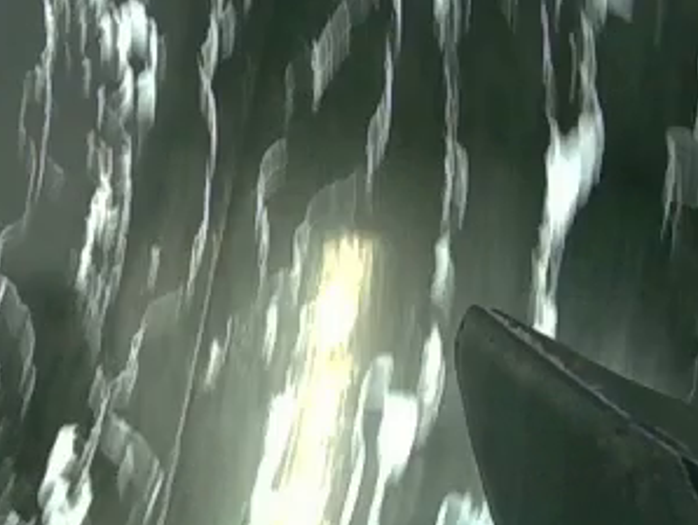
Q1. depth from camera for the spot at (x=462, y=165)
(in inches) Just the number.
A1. 13.1

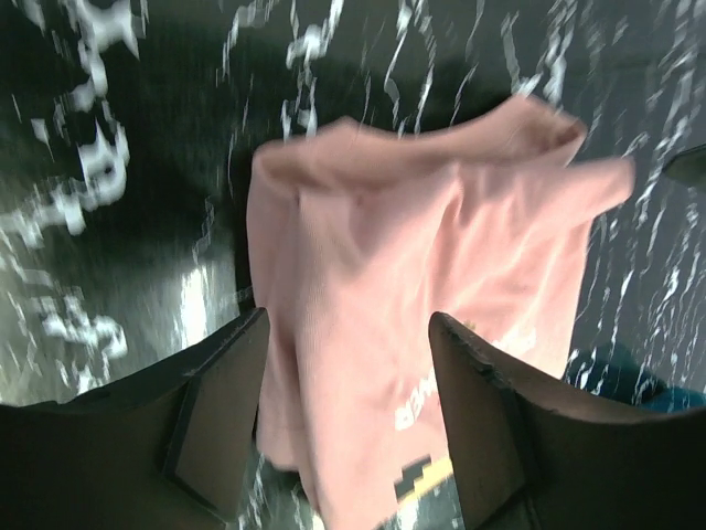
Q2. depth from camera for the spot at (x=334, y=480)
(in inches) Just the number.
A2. 8.7

